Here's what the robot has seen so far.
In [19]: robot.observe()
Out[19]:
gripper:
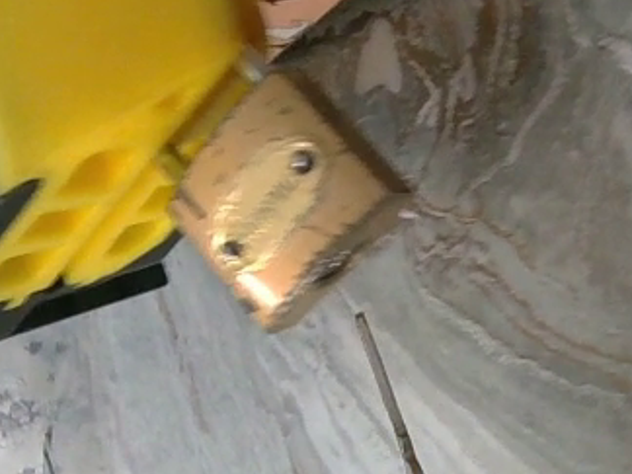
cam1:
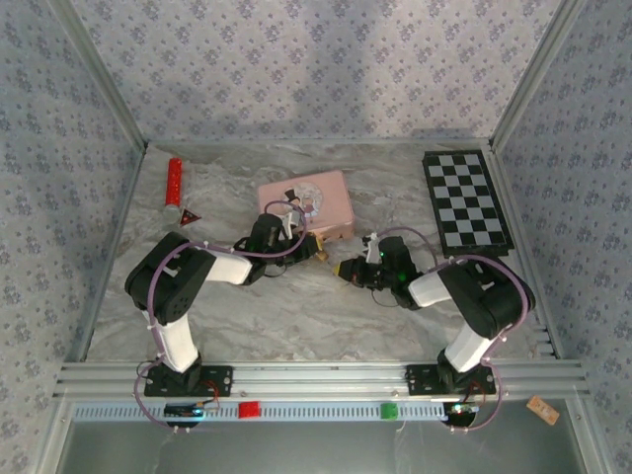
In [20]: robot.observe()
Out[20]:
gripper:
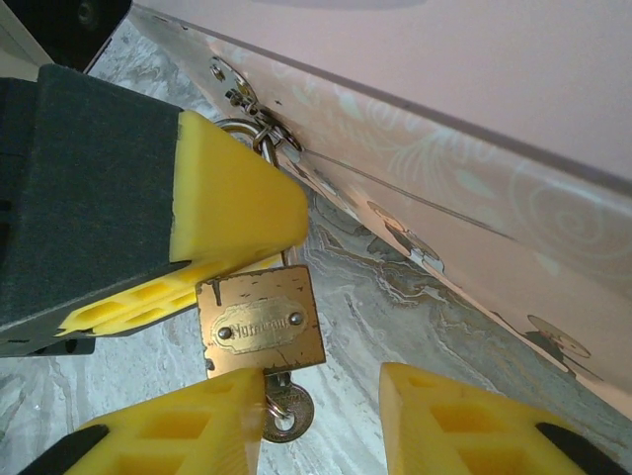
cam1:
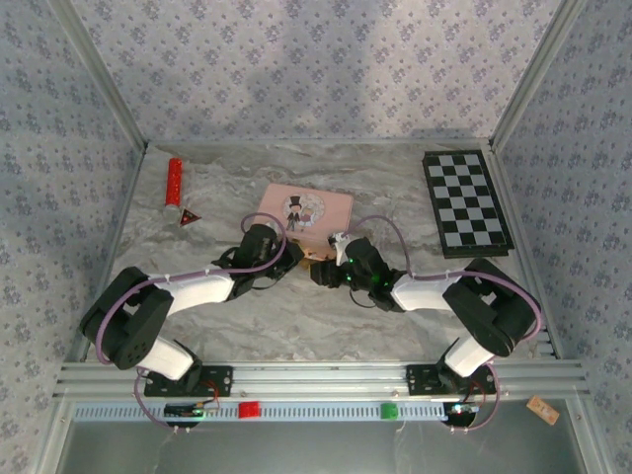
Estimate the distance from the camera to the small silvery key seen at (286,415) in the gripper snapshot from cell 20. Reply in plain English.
Estimated at 92 millimeters.
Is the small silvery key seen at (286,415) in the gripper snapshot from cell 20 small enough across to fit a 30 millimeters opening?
Yes.
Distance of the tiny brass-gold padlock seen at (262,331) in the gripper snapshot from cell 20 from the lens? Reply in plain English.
The camera is 94 millimeters from the tiny brass-gold padlock seen at (262,331) in the gripper snapshot from cell 20.
